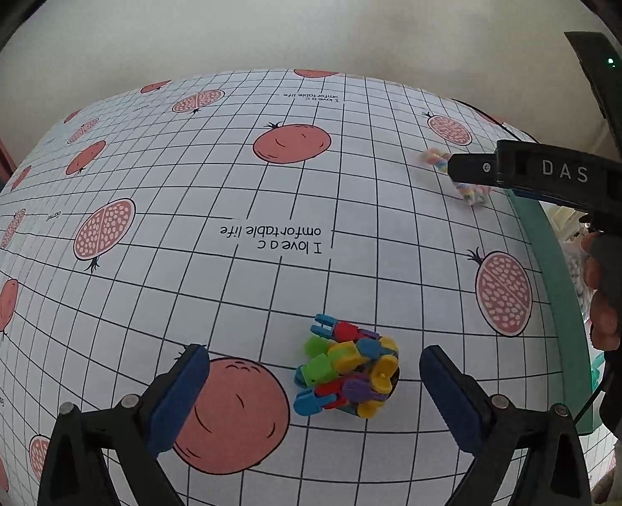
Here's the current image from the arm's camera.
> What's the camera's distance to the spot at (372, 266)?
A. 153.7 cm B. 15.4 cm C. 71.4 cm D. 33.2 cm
B
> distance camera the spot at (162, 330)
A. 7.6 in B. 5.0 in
B
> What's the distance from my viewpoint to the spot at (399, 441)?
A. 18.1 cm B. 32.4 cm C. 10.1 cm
C
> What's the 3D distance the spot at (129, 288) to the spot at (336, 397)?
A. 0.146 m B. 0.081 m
A
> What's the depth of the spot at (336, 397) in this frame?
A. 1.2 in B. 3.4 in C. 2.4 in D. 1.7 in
B
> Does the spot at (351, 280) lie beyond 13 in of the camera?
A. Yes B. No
B
